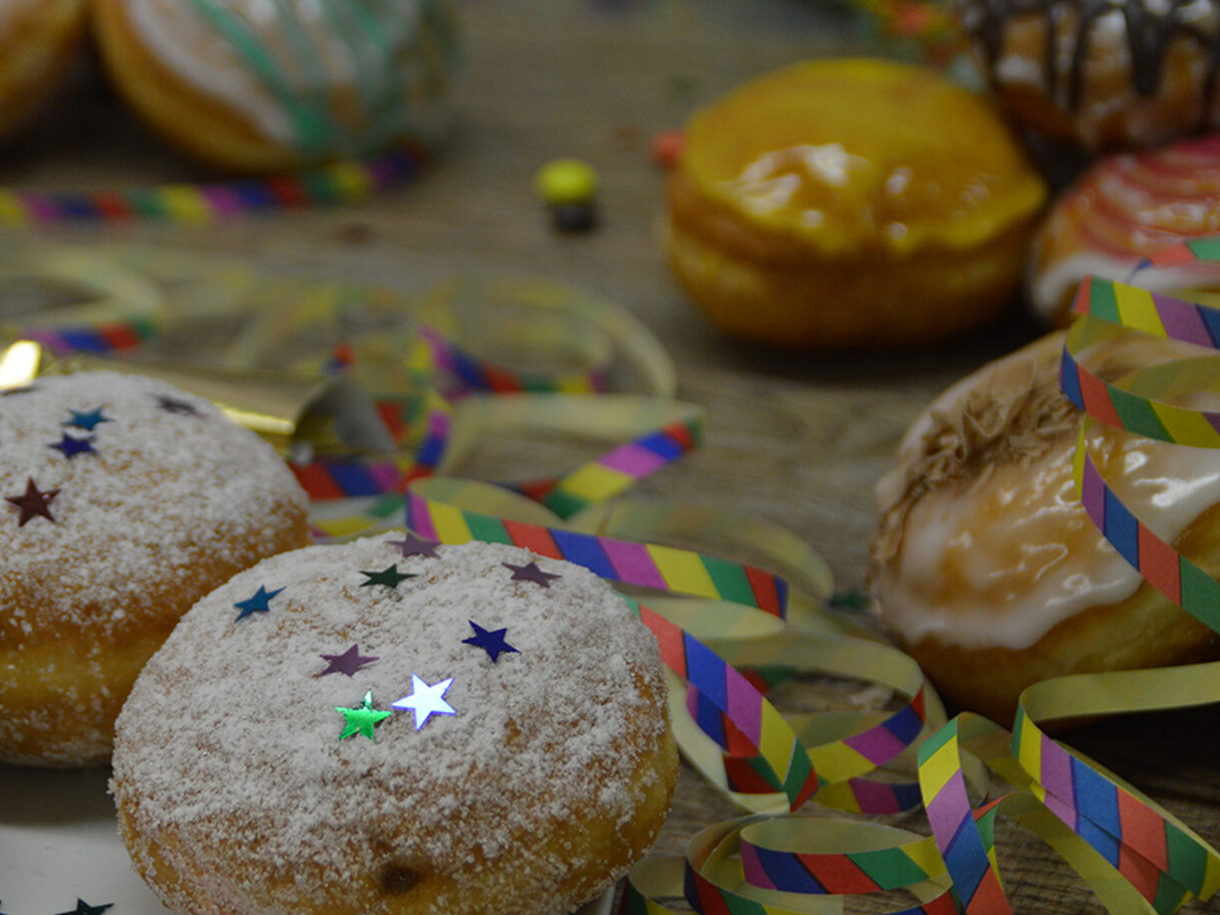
Query: How much is the distance from the point at (336,742) to the powdered sugar doughnut at pixel (395,751)?
Result: 0.9 cm
Query: how far away is the point at (570,730) from the camera in this shot
Result: 31.6 cm
Query: Am I right that the point at (336,742) is closer to the camera than the point at (31,781), or not?
Result: Yes
Query: Measure the point at (570,730) to the point at (451,738), straight line.
Result: 1.9 cm
Query: Is the powdered sugar doughnut at pixel (395,751) at less than 75 cm from the camera?
Result: Yes
Query: How much distance separates the camera from the point at (451,738)?
Result: 31.0 cm
